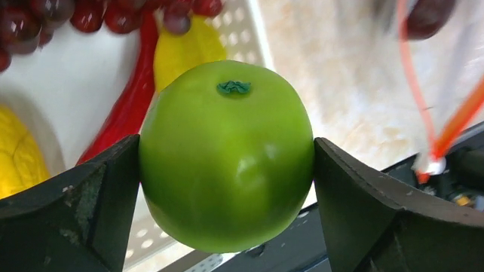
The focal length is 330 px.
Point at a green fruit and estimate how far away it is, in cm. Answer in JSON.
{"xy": [228, 136], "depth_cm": 10.9}
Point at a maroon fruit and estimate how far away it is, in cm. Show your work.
Location: (207, 2)
Opposite edges: (193, 3), (222, 3)
Size in the image = 222 - 193 = 29 px
Actual size ~ 1.9 cm
Distance from the camera = focal length * actual size / size in the image = 330 * 1.9 / 29 = 21.6 cm
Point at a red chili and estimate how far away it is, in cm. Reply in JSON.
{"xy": [125, 118], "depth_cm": 22.8}
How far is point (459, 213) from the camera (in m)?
0.07
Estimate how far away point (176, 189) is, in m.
0.11
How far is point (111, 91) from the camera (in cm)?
24.9
